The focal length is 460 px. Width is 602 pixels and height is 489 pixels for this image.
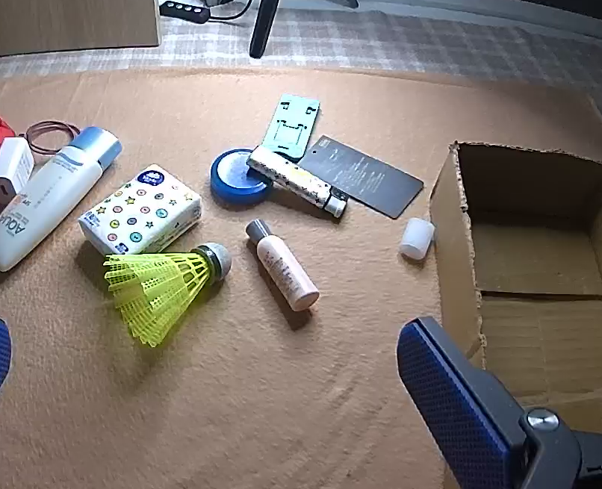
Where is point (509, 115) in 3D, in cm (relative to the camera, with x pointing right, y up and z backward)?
(24.6, 13.6, -47.6)

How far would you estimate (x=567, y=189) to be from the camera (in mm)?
352

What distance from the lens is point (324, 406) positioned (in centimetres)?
28.3

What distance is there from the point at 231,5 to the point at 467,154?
40.5 centimetres

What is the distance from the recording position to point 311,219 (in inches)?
14.34

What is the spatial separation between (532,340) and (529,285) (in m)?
0.046

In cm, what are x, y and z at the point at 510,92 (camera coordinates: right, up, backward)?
(26.6, 17.2, -50.2)

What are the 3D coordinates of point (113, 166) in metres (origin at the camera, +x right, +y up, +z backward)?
(-0.164, 0.067, -0.375)

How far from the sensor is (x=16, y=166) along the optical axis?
0.328 meters

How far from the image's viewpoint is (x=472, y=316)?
10.14 inches

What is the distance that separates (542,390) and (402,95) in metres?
0.328

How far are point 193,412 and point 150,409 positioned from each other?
2.8 cm

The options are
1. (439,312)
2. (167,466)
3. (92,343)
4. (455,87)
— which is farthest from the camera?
(455,87)

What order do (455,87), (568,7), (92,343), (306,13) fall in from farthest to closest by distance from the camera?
(568,7)
(306,13)
(455,87)
(92,343)

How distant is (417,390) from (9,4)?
1.942 feet

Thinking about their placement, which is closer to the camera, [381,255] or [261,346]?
[261,346]

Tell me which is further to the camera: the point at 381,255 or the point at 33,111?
the point at 33,111

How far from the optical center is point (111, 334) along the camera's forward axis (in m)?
0.291

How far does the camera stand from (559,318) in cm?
32.1

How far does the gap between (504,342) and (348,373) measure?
4.67 inches

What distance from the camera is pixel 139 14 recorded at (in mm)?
459

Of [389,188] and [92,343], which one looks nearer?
[92,343]

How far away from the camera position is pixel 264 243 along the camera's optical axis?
32.6cm
